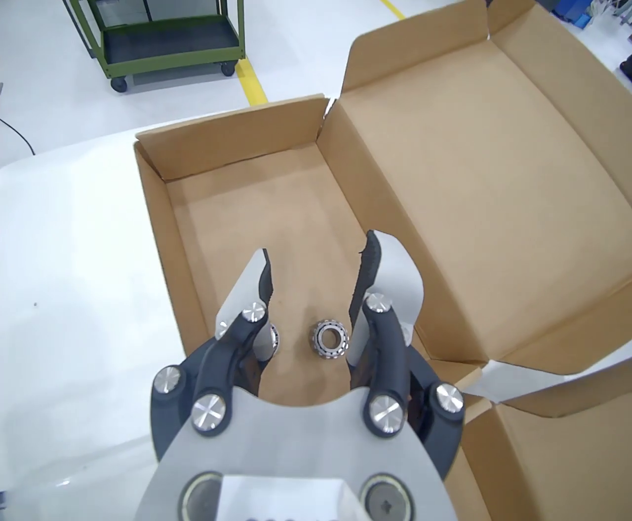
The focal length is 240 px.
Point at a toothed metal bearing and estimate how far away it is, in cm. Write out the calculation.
Position in the image: (326, 328)
Opposite edges: (329, 319), (329, 358)
Size in pixels = 358 − 319 = 39 px
Physical size ≈ 3.6 cm
Depth = focal length × physical size ÷ size in pixels = 240 × 3.6 ÷ 39 = 22.2 cm
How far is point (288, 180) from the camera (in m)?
0.293
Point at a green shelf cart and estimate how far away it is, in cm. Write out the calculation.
Position in the image: (150, 46)
Opposite edges: (90, 46), (244, 46)
Size in pixels = 244 − 90 = 154 px
Physical size ≈ 64.1 cm
Depth = focal length × physical size ÷ size in pixels = 240 × 64.1 ÷ 154 = 99.9 cm
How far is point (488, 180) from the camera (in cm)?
21.8
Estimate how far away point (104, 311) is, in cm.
22.6
